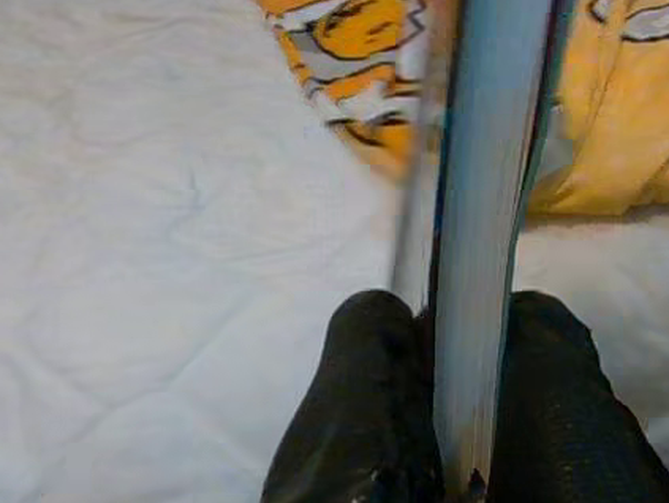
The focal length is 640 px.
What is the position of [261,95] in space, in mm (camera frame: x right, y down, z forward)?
(-62, -137, 582)

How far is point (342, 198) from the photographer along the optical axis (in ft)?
1.433

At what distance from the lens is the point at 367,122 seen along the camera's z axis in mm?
476

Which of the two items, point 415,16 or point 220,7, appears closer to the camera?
point 415,16

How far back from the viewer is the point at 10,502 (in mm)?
341

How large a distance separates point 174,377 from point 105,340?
53 millimetres

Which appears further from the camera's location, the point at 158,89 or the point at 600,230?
the point at 158,89

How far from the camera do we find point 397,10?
63.2 cm

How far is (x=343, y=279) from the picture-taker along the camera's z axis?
0.385 m

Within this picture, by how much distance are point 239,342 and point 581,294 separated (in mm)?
197

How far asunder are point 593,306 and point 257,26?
506mm

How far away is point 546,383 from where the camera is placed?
0.208 ft

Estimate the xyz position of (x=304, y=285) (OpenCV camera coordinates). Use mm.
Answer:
(-17, 21, 388)

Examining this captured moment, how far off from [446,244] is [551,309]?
18 millimetres

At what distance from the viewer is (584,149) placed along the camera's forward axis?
383mm

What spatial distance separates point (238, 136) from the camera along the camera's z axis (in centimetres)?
53.2

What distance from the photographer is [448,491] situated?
0.226 feet

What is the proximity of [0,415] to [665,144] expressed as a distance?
408 mm

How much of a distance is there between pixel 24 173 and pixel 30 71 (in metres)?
0.241

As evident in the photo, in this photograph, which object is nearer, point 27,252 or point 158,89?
point 27,252

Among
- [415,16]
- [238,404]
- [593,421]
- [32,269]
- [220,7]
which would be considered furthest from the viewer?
[220,7]

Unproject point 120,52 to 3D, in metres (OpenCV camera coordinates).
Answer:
(-0.231, -0.217, 0.735)

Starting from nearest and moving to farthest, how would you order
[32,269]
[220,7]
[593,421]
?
1. [593,421]
2. [32,269]
3. [220,7]
